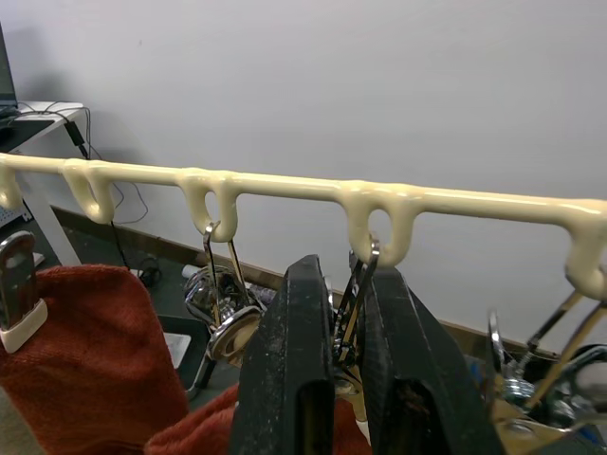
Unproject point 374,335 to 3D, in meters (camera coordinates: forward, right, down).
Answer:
(0.073, 0.013, 0.022)

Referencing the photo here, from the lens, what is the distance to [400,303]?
0.073m

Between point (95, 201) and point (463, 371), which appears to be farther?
point (95, 201)

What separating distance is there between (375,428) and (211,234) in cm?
5.8

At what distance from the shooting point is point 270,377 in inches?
2.38

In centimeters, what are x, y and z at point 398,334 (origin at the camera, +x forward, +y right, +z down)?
(6.7, 1.7, 2.0)

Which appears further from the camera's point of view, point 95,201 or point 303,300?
point 95,201

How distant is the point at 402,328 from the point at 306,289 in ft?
0.066

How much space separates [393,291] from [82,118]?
1.071 metres

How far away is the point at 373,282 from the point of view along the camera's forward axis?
78 mm

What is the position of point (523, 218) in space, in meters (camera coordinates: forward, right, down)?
(0.069, 0.041, -0.001)

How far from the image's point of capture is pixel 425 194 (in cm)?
7.4

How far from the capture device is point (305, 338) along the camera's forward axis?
65 mm

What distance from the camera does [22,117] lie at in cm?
89.6

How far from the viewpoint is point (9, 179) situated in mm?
121

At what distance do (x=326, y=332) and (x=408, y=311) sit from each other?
0.017 metres

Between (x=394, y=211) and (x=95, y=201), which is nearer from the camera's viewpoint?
(x=394, y=211)

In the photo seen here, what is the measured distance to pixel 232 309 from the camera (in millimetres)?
106

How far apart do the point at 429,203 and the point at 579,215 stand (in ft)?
0.086

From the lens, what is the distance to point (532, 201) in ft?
0.221
